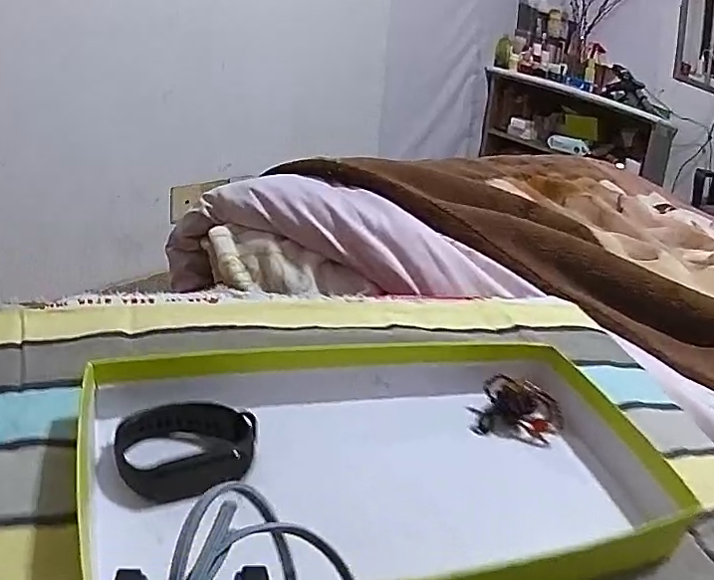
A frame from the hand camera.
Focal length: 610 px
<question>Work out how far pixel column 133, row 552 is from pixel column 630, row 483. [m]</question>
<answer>0.257 m.</answer>
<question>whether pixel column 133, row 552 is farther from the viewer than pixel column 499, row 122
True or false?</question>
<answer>False.</answer>
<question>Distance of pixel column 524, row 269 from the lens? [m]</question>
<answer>0.694 m.</answer>
